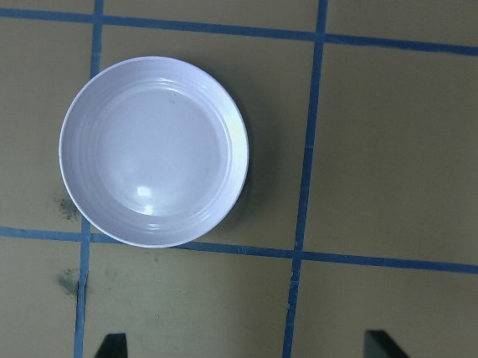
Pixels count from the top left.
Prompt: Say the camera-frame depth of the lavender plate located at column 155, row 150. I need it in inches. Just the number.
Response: 16.8

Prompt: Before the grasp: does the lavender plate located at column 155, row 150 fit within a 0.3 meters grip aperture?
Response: yes

